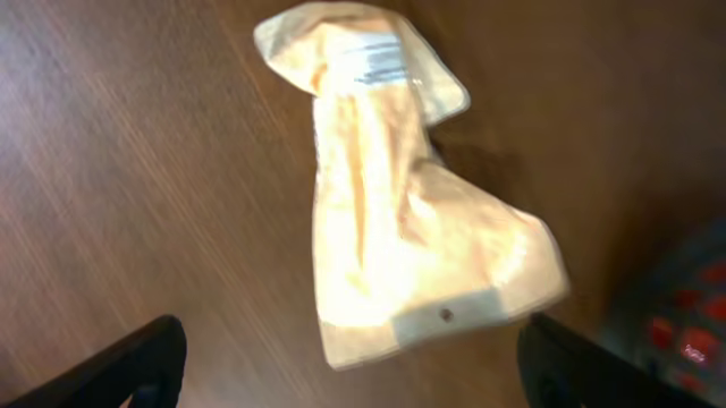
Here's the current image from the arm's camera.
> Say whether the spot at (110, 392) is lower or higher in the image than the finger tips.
Lower.
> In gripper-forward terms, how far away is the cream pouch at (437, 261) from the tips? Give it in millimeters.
107 millimeters.
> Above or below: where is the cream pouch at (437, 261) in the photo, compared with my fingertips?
Above.
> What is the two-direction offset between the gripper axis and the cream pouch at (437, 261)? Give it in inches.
Right: 1.7 inches, then down: 2.0 inches.
